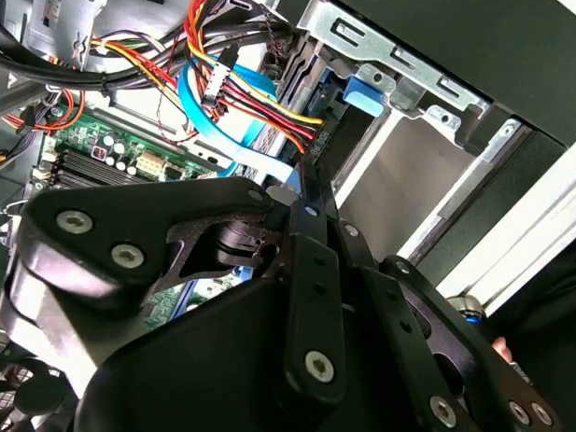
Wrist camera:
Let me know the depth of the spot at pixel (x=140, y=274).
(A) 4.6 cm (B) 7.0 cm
B
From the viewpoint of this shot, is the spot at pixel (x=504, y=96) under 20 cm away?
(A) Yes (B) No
A
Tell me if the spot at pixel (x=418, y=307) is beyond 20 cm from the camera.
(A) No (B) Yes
A
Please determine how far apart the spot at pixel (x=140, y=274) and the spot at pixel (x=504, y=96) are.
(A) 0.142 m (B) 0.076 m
A
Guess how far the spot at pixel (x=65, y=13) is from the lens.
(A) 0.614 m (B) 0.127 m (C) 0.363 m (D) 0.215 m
D
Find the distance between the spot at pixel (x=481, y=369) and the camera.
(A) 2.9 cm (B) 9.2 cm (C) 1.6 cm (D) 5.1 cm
B
